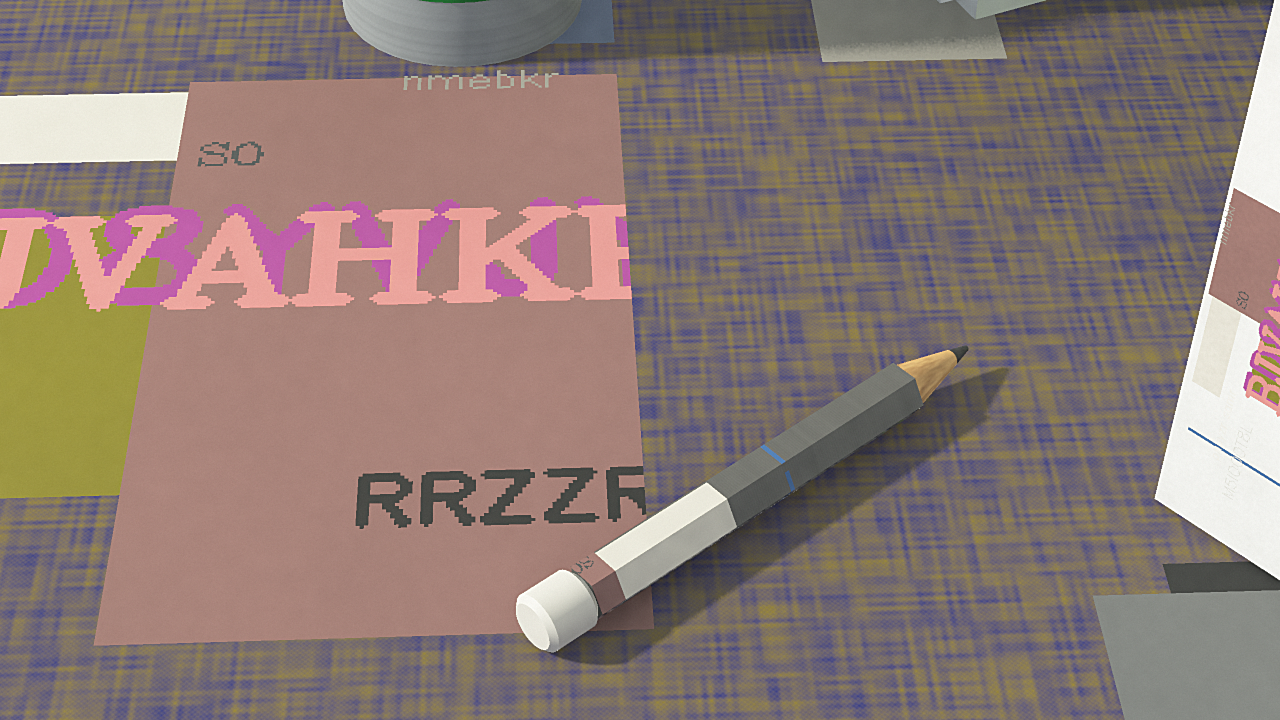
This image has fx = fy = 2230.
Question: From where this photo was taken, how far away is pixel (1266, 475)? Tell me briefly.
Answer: About 33.4 centimetres from the camera.

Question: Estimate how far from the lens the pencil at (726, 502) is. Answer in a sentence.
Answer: I'd say 34.3 centimetres.

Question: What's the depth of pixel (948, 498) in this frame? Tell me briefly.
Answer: Looks like 35.6 centimetres.

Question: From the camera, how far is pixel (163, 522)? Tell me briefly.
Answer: 35.1 centimetres or so.

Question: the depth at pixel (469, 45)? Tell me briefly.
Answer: About 43.8 centimetres from the camera.

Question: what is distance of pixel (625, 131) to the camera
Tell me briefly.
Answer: 42.7 centimetres from the camera.

